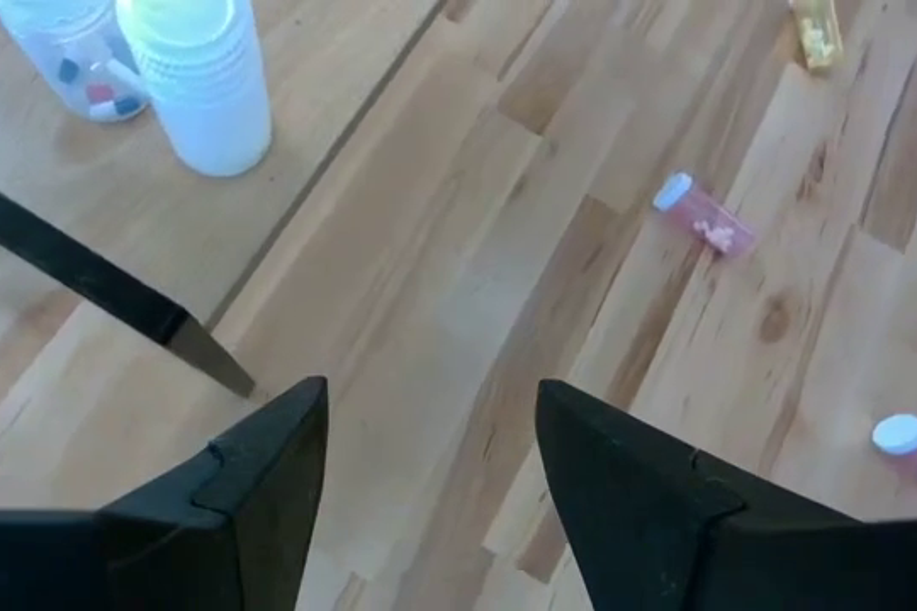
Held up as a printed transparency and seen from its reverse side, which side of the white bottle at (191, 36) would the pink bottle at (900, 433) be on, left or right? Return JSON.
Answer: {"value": "left"}
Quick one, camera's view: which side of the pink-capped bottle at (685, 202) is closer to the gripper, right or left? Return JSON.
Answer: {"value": "left"}
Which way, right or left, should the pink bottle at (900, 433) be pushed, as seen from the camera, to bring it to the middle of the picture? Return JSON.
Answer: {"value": "left"}
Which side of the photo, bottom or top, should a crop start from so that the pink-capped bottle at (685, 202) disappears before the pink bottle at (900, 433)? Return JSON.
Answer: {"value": "top"}
